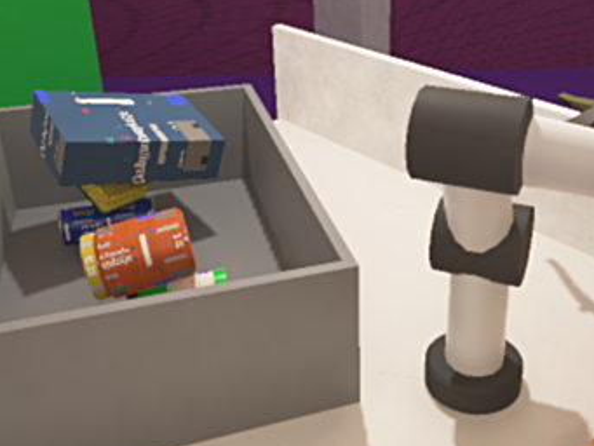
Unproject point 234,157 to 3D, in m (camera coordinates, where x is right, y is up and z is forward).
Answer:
(-0.106, 0.114, 1.247)

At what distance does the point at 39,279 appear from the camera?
3.343 feet

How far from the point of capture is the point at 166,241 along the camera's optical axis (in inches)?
33.81

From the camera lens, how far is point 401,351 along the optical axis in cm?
84.0

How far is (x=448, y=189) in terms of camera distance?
1.963 ft

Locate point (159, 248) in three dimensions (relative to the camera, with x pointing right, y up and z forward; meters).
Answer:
(-0.157, -0.028, 0.857)

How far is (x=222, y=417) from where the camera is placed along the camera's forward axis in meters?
0.735

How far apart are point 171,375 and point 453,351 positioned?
0.928 ft

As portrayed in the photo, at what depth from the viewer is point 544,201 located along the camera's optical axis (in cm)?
102.7

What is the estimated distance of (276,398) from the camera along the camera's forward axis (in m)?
0.741

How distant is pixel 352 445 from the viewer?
0.722 metres

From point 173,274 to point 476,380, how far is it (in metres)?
0.372

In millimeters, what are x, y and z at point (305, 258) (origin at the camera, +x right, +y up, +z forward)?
(12, -43, 883)

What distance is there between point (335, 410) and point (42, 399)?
28.0 centimetres

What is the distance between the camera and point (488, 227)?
24.64 inches
